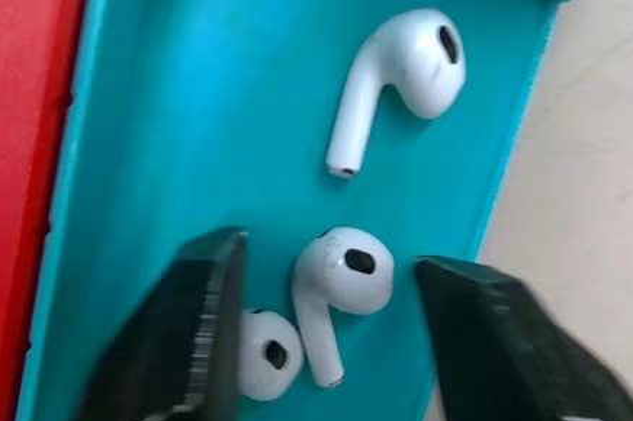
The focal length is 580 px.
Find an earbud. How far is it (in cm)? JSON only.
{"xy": [344, 269], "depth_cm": 9.9}
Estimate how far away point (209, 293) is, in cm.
8.0
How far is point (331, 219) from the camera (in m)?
0.106
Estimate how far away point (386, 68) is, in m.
0.097
